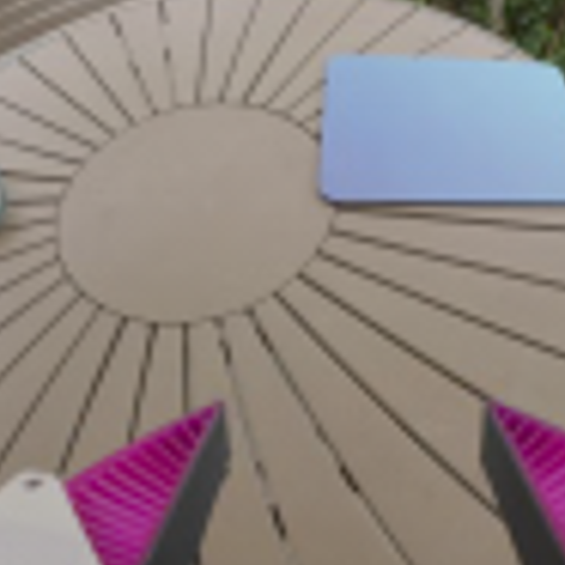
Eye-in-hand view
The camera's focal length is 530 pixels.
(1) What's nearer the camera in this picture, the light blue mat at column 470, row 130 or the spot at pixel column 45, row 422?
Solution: Should be the spot at pixel column 45, row 422.
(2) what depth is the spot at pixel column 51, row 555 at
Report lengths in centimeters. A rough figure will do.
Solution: The depth is 8 centimeters.
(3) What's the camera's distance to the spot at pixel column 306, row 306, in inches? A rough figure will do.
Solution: I'd say 15 inches.
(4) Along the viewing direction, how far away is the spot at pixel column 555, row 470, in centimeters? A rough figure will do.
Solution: I'd say 11 centimeters.
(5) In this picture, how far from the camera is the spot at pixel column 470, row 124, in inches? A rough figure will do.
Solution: Around 18 inches.
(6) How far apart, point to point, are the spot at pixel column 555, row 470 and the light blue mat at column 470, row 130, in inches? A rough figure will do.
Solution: My estimate is 16 inches.
